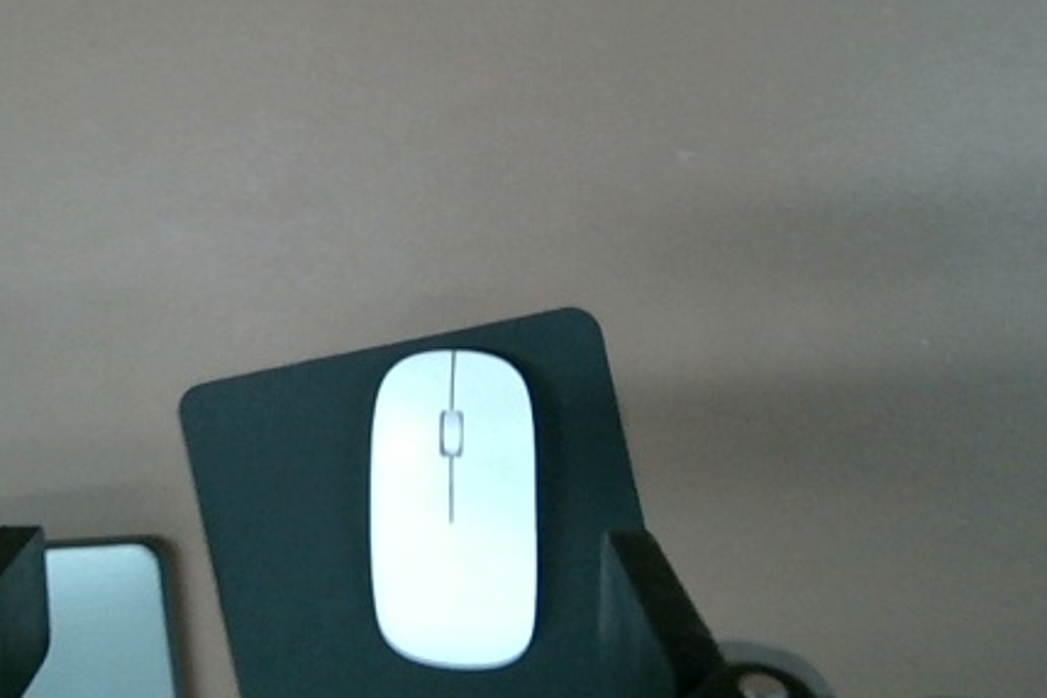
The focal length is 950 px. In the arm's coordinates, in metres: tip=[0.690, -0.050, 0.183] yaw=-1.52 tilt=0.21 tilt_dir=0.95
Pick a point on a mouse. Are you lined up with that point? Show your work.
Mouse: at (455, 462)
Where the gripper would land: (435, 423)
Offset right in the image ≈ 0.006 m
Offset up in the image ≈ -0.013 m
Image right, in the arm's axes = (cos(yaw), sin(yaw)) = (cos(-1.52), sin(-1.52)) = (0.051, -0.999)
Image up, in the arm's axes = (-sin(yaw), cos(yaw)) = (0.999, 0.051)
Move = offset right × image right + offset up × image up = 0.006 × (0.051, -0.999) + (-0.013) × (0.999, 0.051) = (-0.013, -0.007) m
New position = tip + move = (0.690, -0.050) + (-0.013, -0.007) = (0.677, -0.057) m
Length of the move = √((-0.013)² + (-0.007)²) = 0.015 m
Lined up (within 0.02 m)? 0.015 < 0.02, so yes
